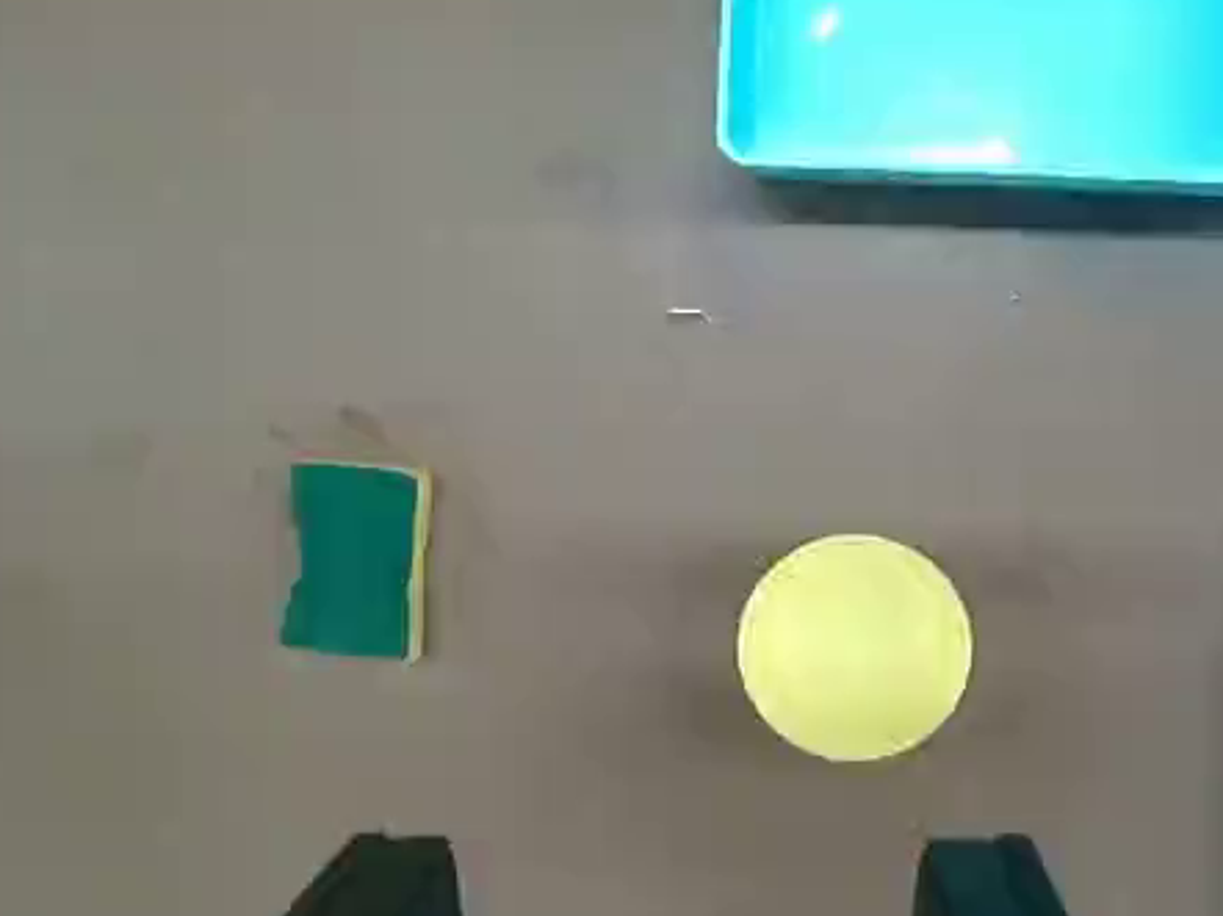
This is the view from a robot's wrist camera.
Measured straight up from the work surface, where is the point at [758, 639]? Around 4.0 cm.
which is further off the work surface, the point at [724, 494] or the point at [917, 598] The point at [917, 598].
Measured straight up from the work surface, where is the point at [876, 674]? Around 4.2 cm.
